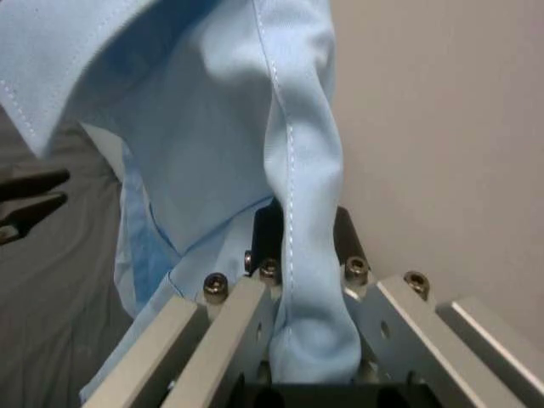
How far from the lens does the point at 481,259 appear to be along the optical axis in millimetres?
508

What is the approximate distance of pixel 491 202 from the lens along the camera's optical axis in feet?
1.553

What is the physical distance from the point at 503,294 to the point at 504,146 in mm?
210

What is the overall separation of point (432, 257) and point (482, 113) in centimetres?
22.5

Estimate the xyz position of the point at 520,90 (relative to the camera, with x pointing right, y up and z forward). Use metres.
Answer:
(0.376, 0.130, 0.410)

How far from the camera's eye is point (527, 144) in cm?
42.5

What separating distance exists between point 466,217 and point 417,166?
0.358 ft

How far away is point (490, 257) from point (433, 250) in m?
0.090

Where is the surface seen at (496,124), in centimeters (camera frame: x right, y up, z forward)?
(36.5, 9.8, 43.9)

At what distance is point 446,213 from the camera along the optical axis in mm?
522

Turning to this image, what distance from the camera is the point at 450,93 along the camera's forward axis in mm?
463

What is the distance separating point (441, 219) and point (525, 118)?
175 mm

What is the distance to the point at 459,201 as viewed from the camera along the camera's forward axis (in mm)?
503

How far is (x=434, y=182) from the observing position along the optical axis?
1.702 feet

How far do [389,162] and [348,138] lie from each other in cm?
9.0

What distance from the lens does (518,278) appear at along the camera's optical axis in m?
0.482

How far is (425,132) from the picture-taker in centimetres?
50.2

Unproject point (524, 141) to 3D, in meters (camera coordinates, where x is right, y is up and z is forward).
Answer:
(0.396, 0.075, 0.425)
